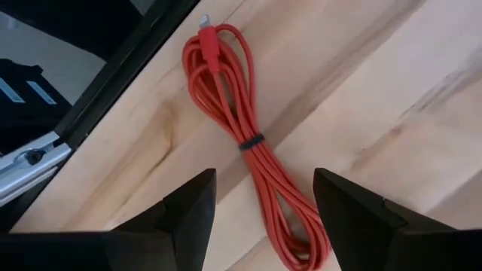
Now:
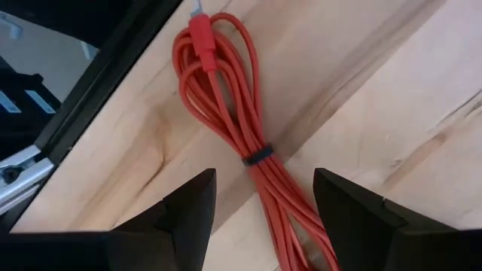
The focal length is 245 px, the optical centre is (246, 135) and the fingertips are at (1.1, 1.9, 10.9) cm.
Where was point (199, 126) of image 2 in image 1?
[203, 118]
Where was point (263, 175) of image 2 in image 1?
[256, 159]
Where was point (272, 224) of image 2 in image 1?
[262, 200]
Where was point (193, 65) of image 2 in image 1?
[200, 67]
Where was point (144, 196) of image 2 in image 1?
[153, 176]
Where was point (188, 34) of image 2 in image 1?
[197, 41]
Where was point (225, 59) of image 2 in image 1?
[227, 63]
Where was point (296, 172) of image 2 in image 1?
[283, 156]
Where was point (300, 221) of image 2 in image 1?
[286, 198]
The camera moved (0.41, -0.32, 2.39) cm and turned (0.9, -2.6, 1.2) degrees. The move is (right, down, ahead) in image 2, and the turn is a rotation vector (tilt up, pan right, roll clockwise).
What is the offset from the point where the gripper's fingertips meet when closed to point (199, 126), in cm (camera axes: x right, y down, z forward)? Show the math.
In image 1: (203, 118)
Lens distortion: small
Corrected for the turn = (203, 118) rotated by (-0.9, 2.6, -1.2) degrees = (214, 123)
Parallax in x = 214 - 199 = 15 px
Pixels from centre = 214 - 246 = -32 px
Depth = (focal length * move right - pixels from centre * move ahead) / parallax = (245 * 0.41 - (-32) * 2.39) / 15 = (100.45 - (-76.48)) / 15 = 176.93 / 15 = 11.8 cm
Right of the camera = (x - centre x) * depth / focal length = (199 - 246) * 11.8 / 245 = -2.3 cm
Down from the camera = (y - centre y) * depth / focal length = (126 - 135) * 11.8 / 245 = -0.4 cm
Offset = (right, down, depth) - fingertips = (-2.3, -0.4, 11.8) - (1.1, 1.9, 10.9) = (-3.4, -2.3, 0.9) cm
Would closing now pinch that exact spot? no
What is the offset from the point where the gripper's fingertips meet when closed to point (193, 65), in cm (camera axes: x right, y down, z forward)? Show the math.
In image 1: (200, 67)
Lens distortion: small
Corrected for the turn = (200, 67) rotated by (-0.9, 2.6, -1.2) degrees = (210, 72)
Parallax in x = 210 - 193 = 17 px
Pixels from centre = 210 - 246 = -36 px
Depth = (focal length * move right - pixels from centre * move ahead) / parallax = (245 * 0.41 - (-36) * 2.39) / 17 = (100.45 - (-86.04)) / 17 = 186.49 / 17 = 11.0 cm
Right of the camera = (x - centre x) * depth / focal length = (193 - 246) * 11.0 / 245 = -2.4 cm
Down from the camera = (y - centre y) * depth / focal length = (65 - 135) * 11.0 / 245 = -3.1 cm
Offset = (right, down, depth) - fingertips = (-2.4, -3.1, 11.0) - (1.1, 1.9, 10.9) = (-3.5, -5.0, 0.1) cm
Would closing now pinch that exact spot? no
